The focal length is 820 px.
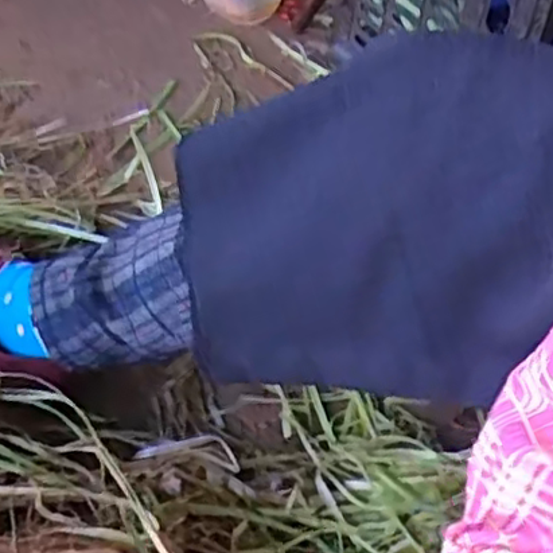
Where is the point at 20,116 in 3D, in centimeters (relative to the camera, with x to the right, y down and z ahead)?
(-25.4, -15.9, 80.4)

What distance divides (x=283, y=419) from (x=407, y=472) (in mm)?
101

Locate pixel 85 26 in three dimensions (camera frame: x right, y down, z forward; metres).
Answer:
(-0.216, -0.283, 0.910)

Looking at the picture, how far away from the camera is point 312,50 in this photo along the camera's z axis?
0.97 m

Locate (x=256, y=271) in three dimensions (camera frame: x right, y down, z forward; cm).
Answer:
(-1.2, -0.3, 49.7)

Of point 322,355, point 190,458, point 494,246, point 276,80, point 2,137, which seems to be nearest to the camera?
point 494,246

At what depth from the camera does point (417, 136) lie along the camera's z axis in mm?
421

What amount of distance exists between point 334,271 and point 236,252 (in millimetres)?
60

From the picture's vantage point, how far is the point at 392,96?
17.20 inches

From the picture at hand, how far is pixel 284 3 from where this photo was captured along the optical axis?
1005mm

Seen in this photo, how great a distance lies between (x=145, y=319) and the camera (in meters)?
0.55

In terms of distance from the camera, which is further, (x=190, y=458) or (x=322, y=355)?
(x=190, y=458)

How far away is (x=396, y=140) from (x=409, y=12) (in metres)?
0.44

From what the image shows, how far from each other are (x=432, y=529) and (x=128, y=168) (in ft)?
1.45

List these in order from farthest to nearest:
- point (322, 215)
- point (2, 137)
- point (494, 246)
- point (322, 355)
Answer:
point (2, 137), point (322, 355), point (322, 215), point (494, 246)

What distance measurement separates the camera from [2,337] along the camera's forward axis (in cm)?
59.9

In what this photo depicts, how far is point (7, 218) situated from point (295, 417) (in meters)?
0.30

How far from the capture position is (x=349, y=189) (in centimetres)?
44.3

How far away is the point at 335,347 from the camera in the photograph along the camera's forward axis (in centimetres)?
51.7

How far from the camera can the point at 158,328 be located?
55.1 centimetres

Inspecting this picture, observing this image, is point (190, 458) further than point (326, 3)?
No

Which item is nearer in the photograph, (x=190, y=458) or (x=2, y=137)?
(x=190, y=458)

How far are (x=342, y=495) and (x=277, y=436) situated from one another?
68 mm
